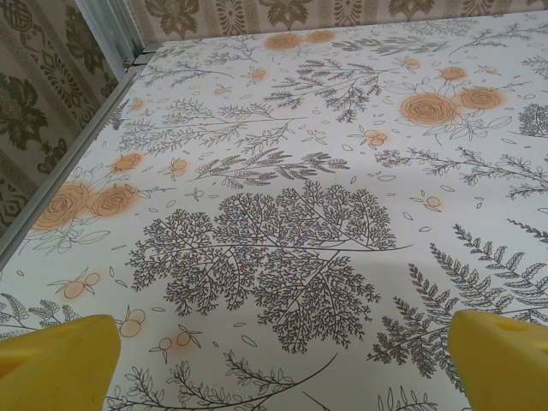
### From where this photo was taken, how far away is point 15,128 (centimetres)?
30.9 centimetres

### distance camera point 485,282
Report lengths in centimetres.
16.3 centimetres

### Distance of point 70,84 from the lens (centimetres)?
37.1 centimetres

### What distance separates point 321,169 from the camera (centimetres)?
22.7 centimetres

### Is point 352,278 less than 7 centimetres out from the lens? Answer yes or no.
no

